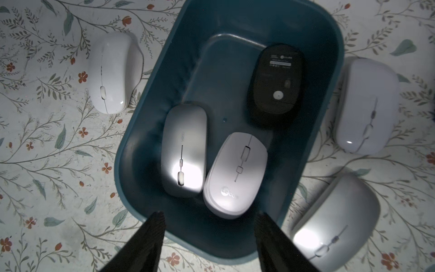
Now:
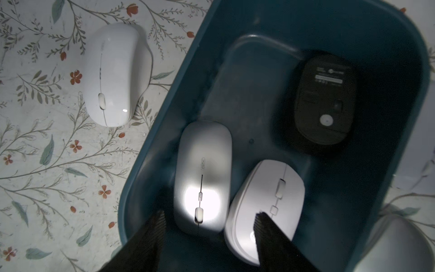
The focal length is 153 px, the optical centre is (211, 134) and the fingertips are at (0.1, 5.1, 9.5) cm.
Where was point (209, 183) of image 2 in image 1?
[189, 152]
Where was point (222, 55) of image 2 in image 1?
[198, 51]
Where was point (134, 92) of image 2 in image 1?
[128, 85]
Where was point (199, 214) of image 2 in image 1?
[181, 178]
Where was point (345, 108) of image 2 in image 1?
[293, 85]
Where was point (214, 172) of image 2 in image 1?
[193, 143]
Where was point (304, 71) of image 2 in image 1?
[261, 59]
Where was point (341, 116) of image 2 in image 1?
[290, 91]
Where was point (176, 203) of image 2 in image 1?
[163, 171]
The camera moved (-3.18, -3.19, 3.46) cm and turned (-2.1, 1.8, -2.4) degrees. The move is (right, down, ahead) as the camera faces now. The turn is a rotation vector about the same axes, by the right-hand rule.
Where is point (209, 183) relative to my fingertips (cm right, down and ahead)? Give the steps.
In image 1: (189, 152)
Lens distortion: small
Without the rotation = (189, 152) rotated by (2.1, -1.8, 2.4) degrees = (184, 145)
Shift in y = 145 − 183 = -38 px
Pixels from centre = 145 − 134 = 11 px
Depth = (focal length × move down − pixels from centre × move ahead) ÷ shift = (153 × (-3.19) − 11 × 3.46) ÷ (-38) = (-488.07 − 38.06) ÷ (-38) = -526.13 ÷ (-38) = 13.8 cm
Right of the camera ≈ -0.2 cm
Down from the camera ≈ 4.2 cm
Offset = (right, down, depth) − fingertips = (-0.2, 4.2, 13.8) − (0.1, 5.1, 9.5) = (-0.3, -0.9, 4.3) cm
Between the fingers? no
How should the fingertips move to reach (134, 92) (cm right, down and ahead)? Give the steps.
In image 1: (128, 85)
Lens distortion: small, but non-square pixels can throw off triangulation
Depth ≈ 16.8 cm
Right of the camera ≈ -8.6 cm
Down from the camera ≈ -4.3 cm
Offset = (right, down, depth) − fingertips = (-8.6, -4.3, 16.8) − (0.1, 5.1, 9.5) = (-8.7, -9.4, 7.3) cm
Between the fingers? no
